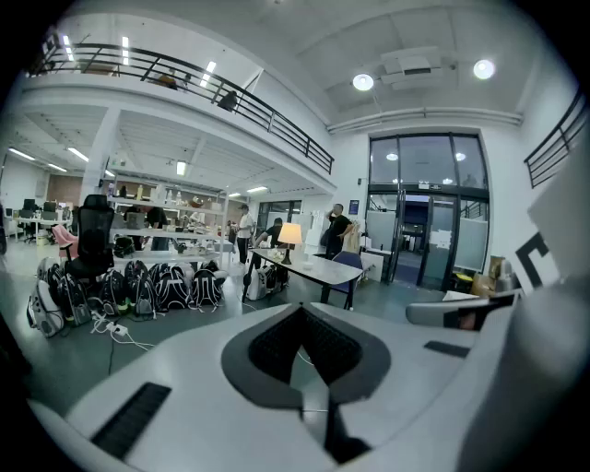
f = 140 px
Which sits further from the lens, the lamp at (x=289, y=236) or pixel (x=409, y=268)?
pixel (x=409, y=268)
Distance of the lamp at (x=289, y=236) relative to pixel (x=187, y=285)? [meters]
1.43
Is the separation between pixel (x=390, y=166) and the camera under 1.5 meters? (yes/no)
No.
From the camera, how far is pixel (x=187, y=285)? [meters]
1.39
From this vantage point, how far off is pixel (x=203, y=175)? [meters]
4.21
